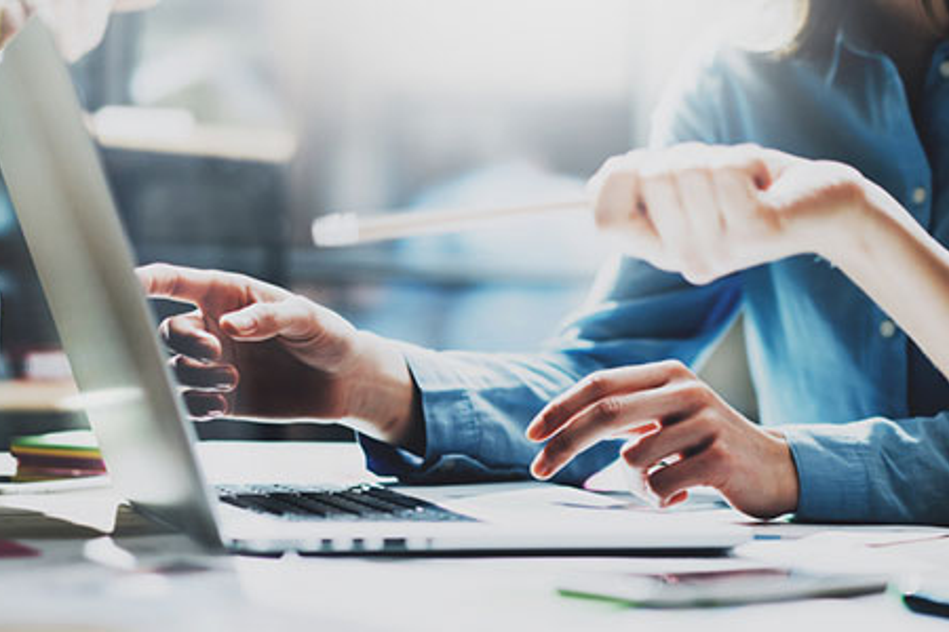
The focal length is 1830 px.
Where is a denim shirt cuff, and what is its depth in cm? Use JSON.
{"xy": [437, 422], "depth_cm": 118.9}
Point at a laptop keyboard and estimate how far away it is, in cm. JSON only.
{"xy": [336, 504], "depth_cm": 95.9}
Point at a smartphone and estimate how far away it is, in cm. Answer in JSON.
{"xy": [715, 586], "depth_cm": 77.2}
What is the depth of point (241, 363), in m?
1.113
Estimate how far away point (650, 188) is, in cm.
84.9
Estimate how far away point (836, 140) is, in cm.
139.9
